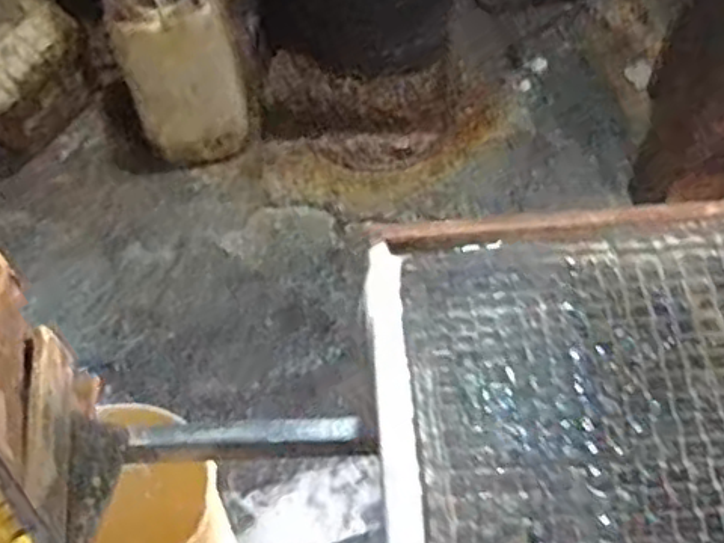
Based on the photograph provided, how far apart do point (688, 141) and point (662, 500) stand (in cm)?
108.3

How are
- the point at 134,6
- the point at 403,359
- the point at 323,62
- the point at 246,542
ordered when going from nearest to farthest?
the point at 403,359
the point at 246,542
the point at 134,6
the point at 323,62

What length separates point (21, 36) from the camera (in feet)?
6.179

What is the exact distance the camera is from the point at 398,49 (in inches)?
75.82

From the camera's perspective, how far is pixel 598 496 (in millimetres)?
720

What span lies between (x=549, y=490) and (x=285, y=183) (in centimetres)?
136.8

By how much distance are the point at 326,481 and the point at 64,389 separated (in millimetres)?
699

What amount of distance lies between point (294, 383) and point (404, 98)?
69.3 centimetres

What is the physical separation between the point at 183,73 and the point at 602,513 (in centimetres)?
138.0

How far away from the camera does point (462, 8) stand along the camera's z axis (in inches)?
87.95

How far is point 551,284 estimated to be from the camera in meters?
0.835

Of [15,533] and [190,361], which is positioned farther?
[190,361]

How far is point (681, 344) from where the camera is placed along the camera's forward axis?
0.795 m

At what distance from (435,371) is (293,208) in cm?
123.2

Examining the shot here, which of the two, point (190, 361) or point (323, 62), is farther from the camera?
point (323, 62)

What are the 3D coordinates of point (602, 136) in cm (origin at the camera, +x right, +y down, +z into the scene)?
(56.3, -31.1, 204.2)

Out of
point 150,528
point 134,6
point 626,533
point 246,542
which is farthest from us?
point 134,6

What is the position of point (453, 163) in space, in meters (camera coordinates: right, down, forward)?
(0.209, -0.241, 1.995)

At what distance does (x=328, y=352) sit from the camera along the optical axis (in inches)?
68.76

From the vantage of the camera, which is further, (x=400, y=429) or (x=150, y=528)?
(x=150, y=528)

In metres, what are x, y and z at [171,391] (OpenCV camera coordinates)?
(-0.382, 0.244, 1.748)

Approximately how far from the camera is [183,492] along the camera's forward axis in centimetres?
127.1

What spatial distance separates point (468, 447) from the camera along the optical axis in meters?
0.749
